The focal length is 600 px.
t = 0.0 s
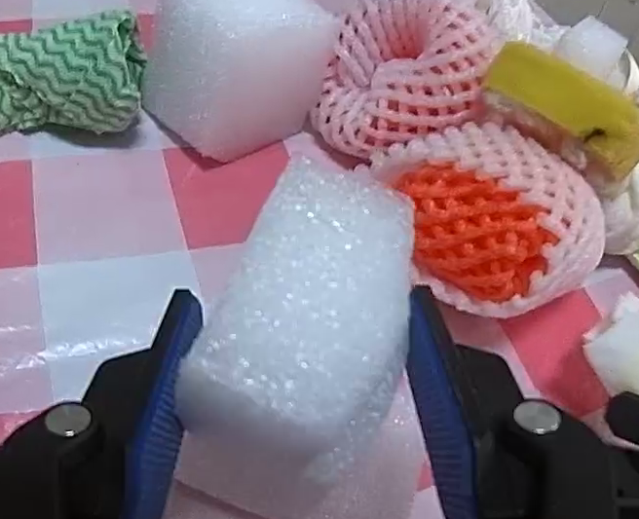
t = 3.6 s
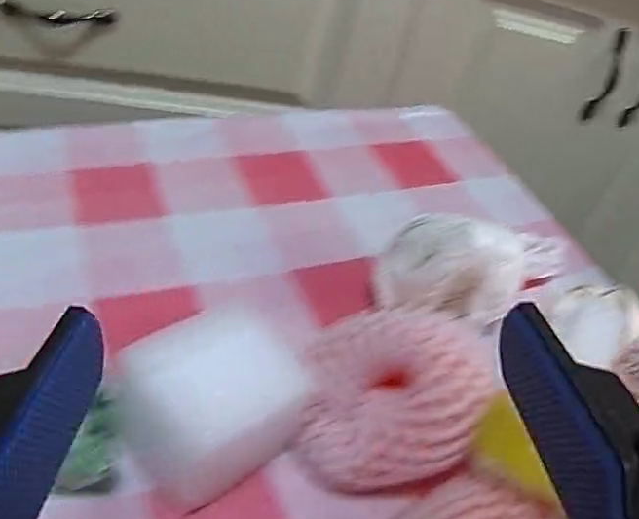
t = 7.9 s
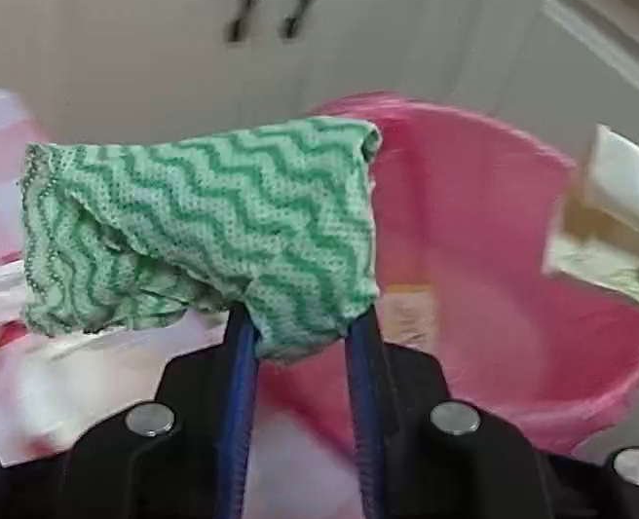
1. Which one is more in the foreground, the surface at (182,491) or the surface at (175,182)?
surface at (182,491)
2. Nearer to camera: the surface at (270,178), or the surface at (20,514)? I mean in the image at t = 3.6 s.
surface at (20,514)
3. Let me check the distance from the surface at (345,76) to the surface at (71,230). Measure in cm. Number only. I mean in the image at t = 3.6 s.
39.1
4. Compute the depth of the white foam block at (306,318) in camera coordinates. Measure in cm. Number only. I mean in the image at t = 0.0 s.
11.9
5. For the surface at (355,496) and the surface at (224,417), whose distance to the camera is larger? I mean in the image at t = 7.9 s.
surface at (355,496)
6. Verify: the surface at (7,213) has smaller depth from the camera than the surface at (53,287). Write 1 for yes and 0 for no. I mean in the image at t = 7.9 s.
0
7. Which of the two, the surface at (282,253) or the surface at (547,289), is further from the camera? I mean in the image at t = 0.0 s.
surface at (547,289)
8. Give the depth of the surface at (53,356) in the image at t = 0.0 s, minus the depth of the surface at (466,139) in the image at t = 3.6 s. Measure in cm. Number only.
-32.6
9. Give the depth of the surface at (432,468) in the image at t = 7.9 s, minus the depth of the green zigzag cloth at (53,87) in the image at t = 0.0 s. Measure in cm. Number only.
-13.8
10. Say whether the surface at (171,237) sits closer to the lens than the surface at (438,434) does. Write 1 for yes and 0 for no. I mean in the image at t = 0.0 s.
0
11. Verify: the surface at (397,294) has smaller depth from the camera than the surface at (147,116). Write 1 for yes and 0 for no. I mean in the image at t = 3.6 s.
1
